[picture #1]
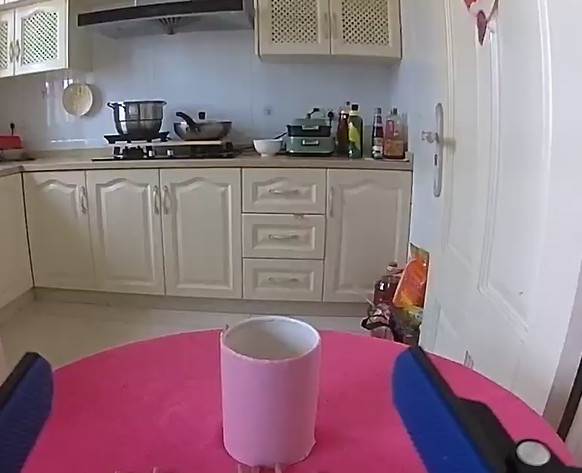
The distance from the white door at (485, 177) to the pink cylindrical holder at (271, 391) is 0.74 m.
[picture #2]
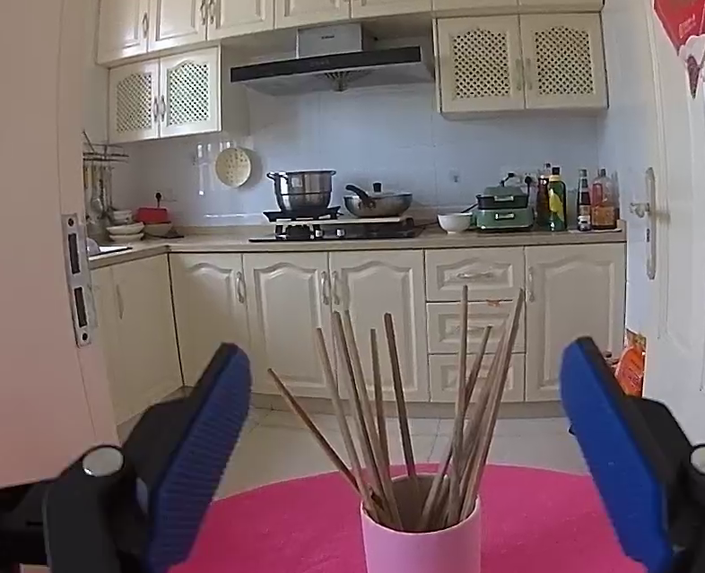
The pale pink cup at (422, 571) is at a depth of 0.33 m.
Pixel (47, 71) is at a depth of 0.48 m.
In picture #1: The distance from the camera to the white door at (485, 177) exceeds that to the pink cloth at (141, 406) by 0.47 m.
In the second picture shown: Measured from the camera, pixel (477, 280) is 2.21 m away.
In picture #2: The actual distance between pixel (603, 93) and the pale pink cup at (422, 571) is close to 2.35 m.
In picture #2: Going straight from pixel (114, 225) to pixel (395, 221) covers 1.59 m.
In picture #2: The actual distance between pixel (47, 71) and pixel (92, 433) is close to 0.40 m.
